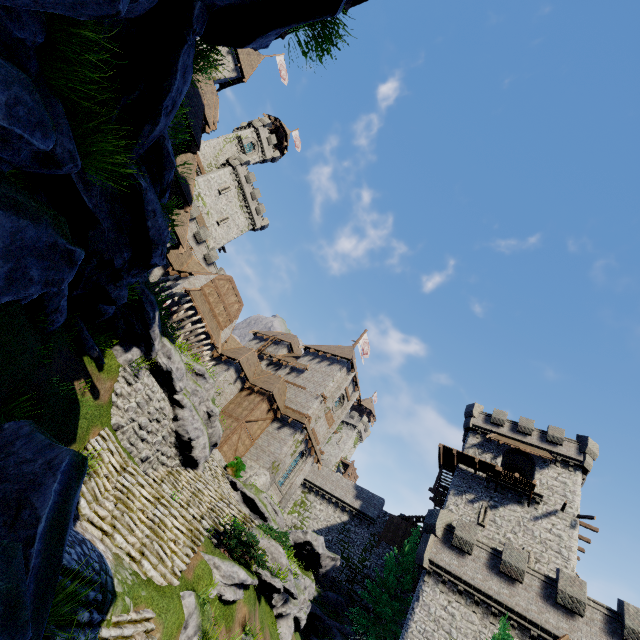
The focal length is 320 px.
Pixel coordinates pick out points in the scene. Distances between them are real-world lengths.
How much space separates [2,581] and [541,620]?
26.9 m

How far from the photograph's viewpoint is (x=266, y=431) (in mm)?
30328

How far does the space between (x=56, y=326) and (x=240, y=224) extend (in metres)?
46.6

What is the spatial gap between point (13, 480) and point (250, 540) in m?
10.7

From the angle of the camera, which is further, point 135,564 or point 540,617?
point 540,617

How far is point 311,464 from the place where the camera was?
32.3 m

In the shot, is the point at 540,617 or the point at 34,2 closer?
the point at 34,2

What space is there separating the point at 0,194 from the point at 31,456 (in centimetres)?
434

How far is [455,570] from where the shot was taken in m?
21.4

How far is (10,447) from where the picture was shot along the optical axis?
223 inches

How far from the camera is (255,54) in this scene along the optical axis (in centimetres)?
3341

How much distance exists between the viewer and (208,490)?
669 inches

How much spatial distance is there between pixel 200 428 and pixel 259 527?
6329 millimetres

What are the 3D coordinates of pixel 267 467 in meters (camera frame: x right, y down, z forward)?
(-4.48, 12.57, 27.28)

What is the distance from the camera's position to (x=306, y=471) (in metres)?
31.8

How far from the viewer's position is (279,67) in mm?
37062

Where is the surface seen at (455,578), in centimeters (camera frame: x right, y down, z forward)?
(895, 1708, 2114)

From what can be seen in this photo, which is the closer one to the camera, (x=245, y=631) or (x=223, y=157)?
(x=245, y=631)

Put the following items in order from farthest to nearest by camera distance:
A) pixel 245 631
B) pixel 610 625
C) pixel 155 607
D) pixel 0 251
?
pixel 610 625
pixel 245 631
pixel 155 607
pixel 0 251

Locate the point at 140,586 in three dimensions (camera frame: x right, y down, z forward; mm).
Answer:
(-4829, 7170, 8609)

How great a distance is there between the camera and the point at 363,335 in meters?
43.6

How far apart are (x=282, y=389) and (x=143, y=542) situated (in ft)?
74.4

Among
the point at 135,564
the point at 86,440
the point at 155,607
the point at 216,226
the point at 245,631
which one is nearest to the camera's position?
the point at 155,607
